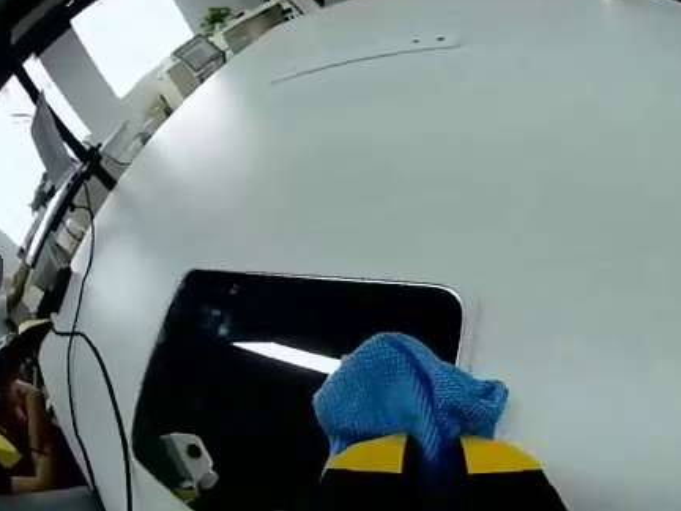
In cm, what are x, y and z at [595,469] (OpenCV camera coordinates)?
(9.5, 8.3, 8.0)

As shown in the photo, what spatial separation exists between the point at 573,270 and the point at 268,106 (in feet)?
1.348

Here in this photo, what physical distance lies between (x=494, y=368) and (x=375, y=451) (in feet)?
0.222

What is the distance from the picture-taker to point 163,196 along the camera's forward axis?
408 millimetres

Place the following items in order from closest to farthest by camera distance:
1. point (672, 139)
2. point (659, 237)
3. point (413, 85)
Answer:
point (659, 237)
point (672, 139)
point (413, 85)

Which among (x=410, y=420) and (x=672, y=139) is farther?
(x=672, y=139)

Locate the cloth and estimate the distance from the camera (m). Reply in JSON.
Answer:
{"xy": [405, 395], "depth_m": 0.104}

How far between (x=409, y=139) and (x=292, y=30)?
2.597 ft

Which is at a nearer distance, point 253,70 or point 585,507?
point 585,507

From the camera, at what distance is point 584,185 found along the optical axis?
0.499 feet

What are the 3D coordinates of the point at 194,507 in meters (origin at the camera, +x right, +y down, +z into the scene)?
(-0.099, 0.143, 0.143)

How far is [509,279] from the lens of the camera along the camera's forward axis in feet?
0.467

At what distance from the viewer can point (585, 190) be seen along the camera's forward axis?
150 mm

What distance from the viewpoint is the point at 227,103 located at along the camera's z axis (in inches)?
20.90

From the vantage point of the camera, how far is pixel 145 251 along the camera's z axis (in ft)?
1.118

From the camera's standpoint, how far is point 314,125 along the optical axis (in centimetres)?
31.6

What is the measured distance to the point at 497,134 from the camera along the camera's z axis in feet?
0.669

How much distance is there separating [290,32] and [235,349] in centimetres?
89.3

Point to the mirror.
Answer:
[271, 379]
